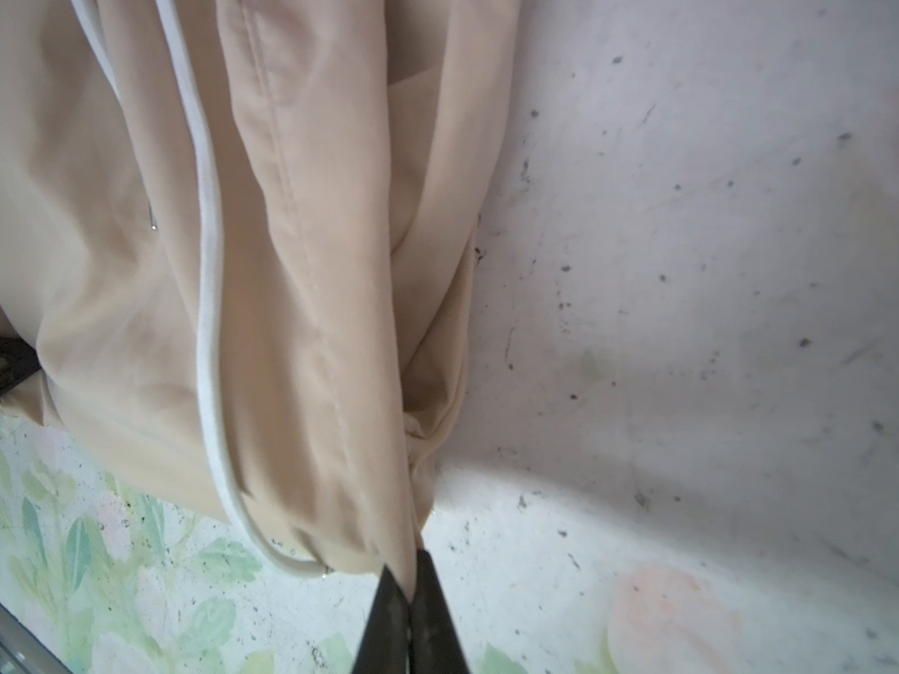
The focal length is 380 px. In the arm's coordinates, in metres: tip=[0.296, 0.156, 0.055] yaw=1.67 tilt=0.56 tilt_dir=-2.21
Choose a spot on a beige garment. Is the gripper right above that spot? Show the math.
Beige garment: at (357, 96)
Spot straight below the gripper: (456, 494)
Error right in the picture ≈ -0.013 m
Error up in the picture ≈ 0.108 m
Picture right, in the arm's axes = (cos(yaw), sin(yaw)) = (cos(1.67), sin(1.67)) = (-0.099, 0.995)
Picture up, in the arm's axes = (-sin(yaw), cos(yaw)) = (-0.995, -0.099)
Move = error right · picture right + error up · picture up = -0.013 · (-0.099, 0.995) + 0.108 · (-0.995, -0.099) = (-0.106, -0.024) m
New position = tip + move = (0.296, 0.156) + (-0.106, -0.024) = (0.190, 0.132) m
Length of the move = √((-0.106)² + (-0.024)²) = 0.109 m
Lined up (within 0.02 m)? 0.109 ≥ 0.02, so no
